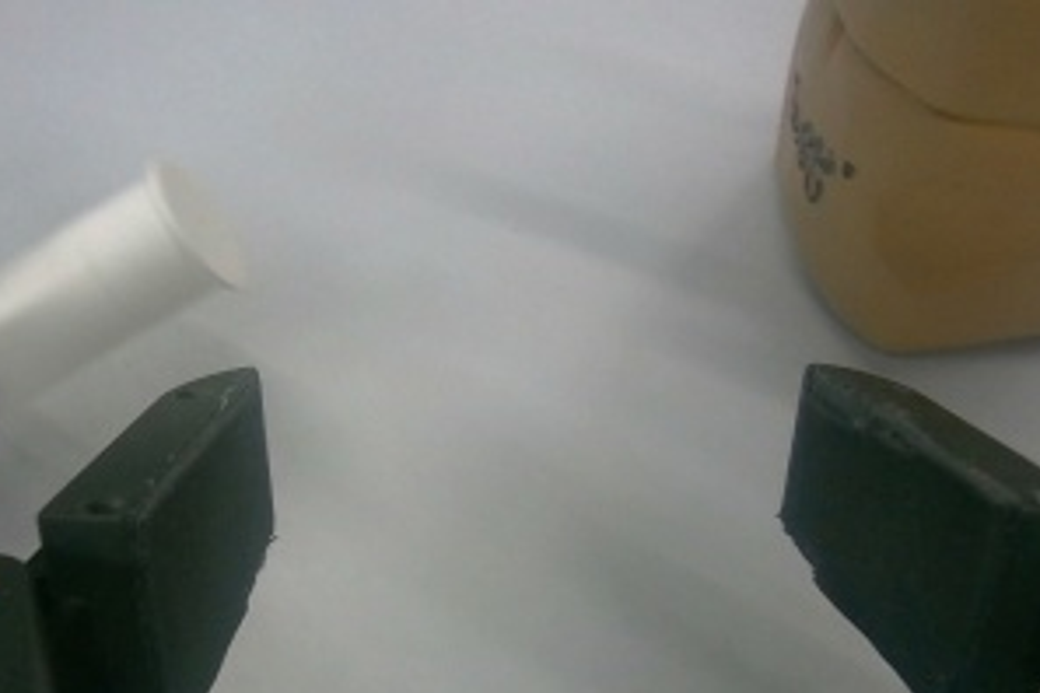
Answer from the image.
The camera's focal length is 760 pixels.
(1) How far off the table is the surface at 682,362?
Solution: approximately 0.0 cm
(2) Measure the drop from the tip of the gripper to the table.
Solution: approximately 4.1 cm
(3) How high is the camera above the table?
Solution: approximately 14.1 cm
